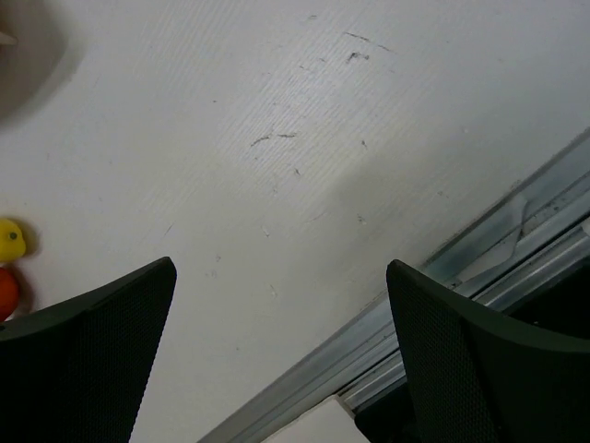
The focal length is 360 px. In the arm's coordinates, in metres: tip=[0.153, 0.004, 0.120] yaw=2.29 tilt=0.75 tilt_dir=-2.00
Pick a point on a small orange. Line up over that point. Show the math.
Small orange: at (9, 286)
Spot straight below the gripper: (343, 219)
Gap right in the image ≈ -0.347 m
Gap up in the image ≈ -0.095 m
Image right, in the arm's axes = (cos(yaw), sin(yaw)) = (cos(2.29), sin(2.29)) = (-0.659, 0.752)
Image up, in the arm's axes = (-sin(yaw), cos(yaw)) = (-0.752, -0.659)
Move = gap right * image right + gap up * image up = -0.347 * (-0.659, 0.752) + (-0.095) * (-0.752, -0.659) = (0.300, -0.198) m
Target = tip + move = (0.153, 0.004) + (0.300, -0.198) = (0.453, -0.194) m
Distance to move = sqrt(0.300^2 + (-0.198)^2) = 0.359 m
Lined up before moving (within 0.02 m)? 0.359 >= 0.02, so no
